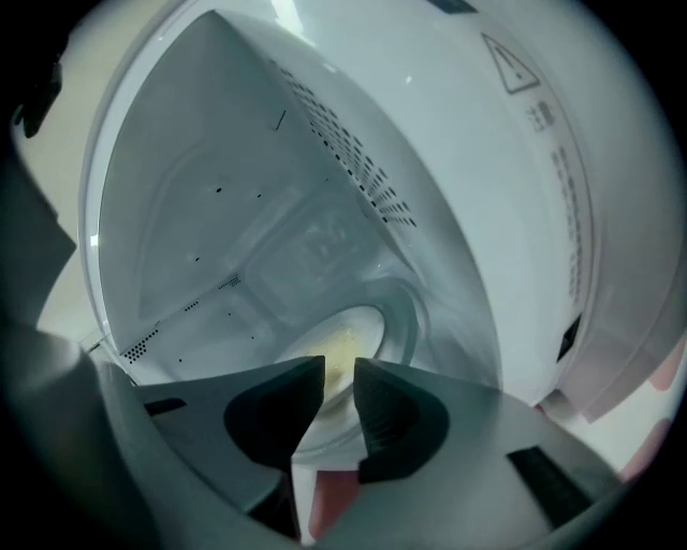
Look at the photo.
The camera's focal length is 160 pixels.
Point (386, 381) lies at roughly 6.8 cm from the camera.
Point (247, 308) lies at roughly 30.4 cm from the camera.
Point (253, 375) lies at roughly 6.5 cm from the camera.
